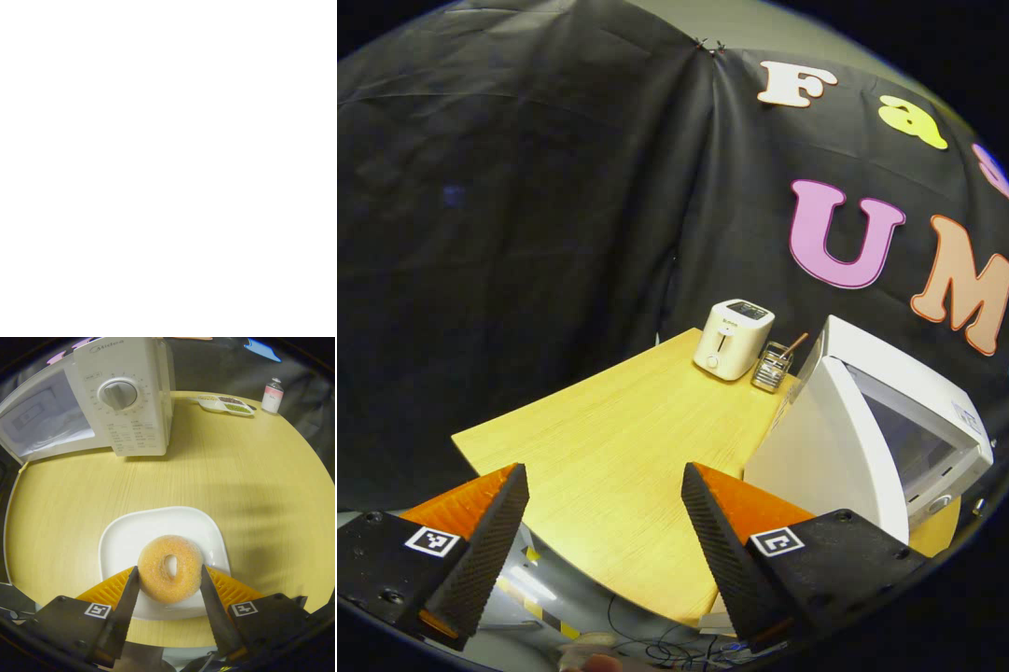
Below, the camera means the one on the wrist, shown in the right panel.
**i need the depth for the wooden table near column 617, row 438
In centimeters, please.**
39.2 cm.

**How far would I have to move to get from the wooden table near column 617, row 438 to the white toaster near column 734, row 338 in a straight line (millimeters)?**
332 mm.

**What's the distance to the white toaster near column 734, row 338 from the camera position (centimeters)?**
60.6 cm.

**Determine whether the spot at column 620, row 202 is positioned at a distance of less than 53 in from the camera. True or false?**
True.

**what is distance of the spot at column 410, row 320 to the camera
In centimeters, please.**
35.5 cm.

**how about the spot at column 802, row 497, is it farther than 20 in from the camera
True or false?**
False.

